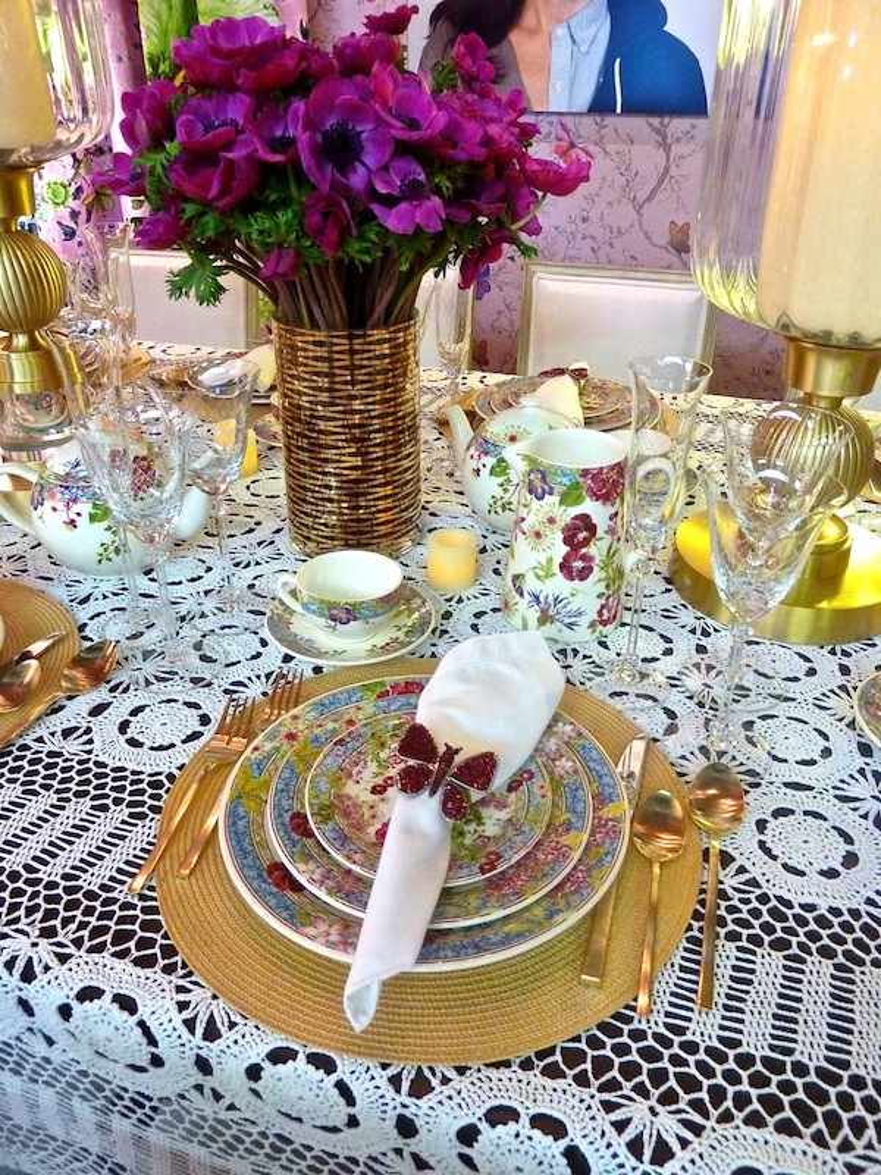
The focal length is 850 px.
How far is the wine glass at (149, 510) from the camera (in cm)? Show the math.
Edge pixels: (87, 414), (190, 657)
Actual size: about 21.9 cm
Apparent size = sqrt((190 - 87)^2 + (657 - 414)^2) = 264 px
Depth = focal length * actual size / apparent size = 850 * 21.9 / 264 = 70.5 cm
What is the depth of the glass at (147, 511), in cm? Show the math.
Edge pixels: (87, 413), (191, 659)
Actual size: about 22.2 cm
Apparent size = sqrt((191 - 87)^2 + (659 - 413)^2) = 267 px
Depth = focal length * actual size / apparent size = 850 * 22.2 / 267 = 70.7 cm
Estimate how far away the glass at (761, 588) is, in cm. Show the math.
Edge pixels: (711, 478), (714, 760)
Actual size: about 20.2 cm
Apparent size = sqrt((714 - 711)^2 + (760 - 478)^2) = 282 px
Depth = focal length * actual size / apparent size = 850 * 20.2 / 282 = 60.9 cm
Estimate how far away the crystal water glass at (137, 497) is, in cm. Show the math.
Edge pixels: (87, 414), (189, 659)
Actual size: about 22.1 cm
Apparent size = sqrt((189 - 87)^2 + (659 - 414)^2) = 265 px
Depth = focal length * actual size / apparent size = 850 * 22.1 / 265 = 70.9 cm
